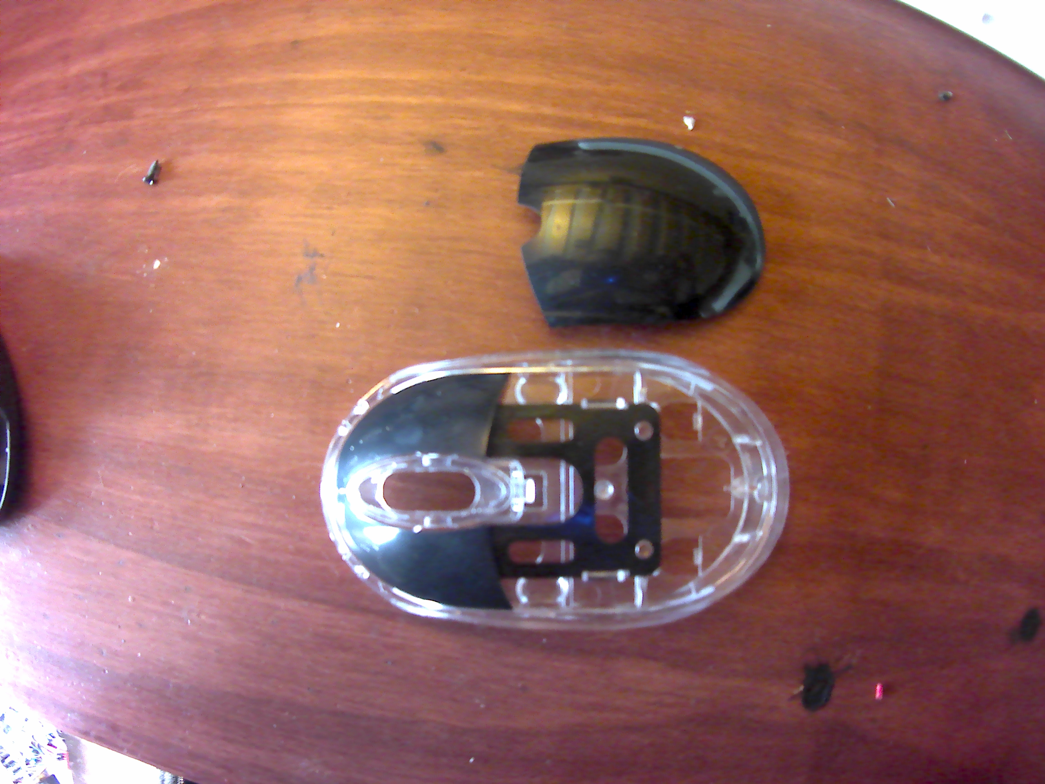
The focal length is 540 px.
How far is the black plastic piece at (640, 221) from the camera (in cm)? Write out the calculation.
Opposite edges: (521, 248), (764, 246)
Actual span: about 6.4 cm
Span in pixels = sqrt((764 - 521)^2 + (248 - 246)^2) = 243 px
Depth = focal length * actual span / span in pixels = 540 * 6.4 / 243 = 14.2 cm
